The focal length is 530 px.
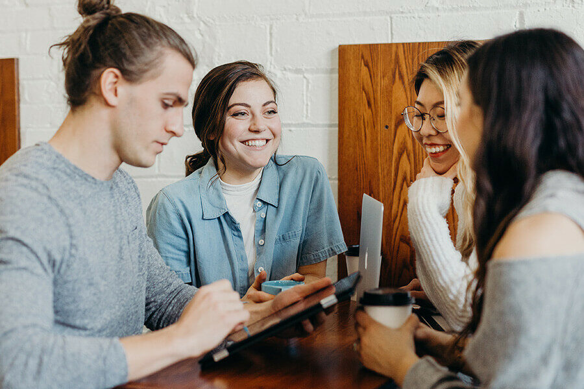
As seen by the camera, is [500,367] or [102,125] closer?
[500,367]

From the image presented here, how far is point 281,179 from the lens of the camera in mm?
1662

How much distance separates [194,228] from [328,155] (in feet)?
1.82

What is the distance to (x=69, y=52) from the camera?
3.06 ft

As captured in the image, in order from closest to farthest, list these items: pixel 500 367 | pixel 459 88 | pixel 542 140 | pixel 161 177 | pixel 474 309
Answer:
pixel 500 367, pixel 542 140, pixel 474 309, pixel 459 88, pixel 161 177

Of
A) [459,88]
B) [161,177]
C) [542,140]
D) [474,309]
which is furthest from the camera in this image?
[161,177]

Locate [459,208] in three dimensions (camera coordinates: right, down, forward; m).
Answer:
(0.44, 0.04, 1.38)

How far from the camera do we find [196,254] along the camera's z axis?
5.06ft

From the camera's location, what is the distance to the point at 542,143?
0.73m

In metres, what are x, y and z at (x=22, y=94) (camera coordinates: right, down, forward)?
(-1.04, -0.39, 2.03)

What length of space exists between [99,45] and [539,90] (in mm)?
694

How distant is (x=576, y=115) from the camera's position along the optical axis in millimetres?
711

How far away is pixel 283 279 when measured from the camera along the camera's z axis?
56.2 inches

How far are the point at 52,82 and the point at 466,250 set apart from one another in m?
1.62

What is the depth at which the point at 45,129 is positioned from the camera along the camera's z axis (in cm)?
202

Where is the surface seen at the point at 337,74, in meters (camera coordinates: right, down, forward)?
(0.15, -0.41, 1.79)

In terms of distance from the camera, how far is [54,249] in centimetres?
77

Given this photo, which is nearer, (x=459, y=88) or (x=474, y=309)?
(x=474, y=309)

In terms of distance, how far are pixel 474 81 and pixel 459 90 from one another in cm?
63

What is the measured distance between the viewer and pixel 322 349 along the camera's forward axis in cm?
94

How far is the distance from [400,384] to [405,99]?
3.79 feet

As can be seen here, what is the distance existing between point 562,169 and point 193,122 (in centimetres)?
115

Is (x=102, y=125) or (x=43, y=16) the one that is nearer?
(x=102, y=125)
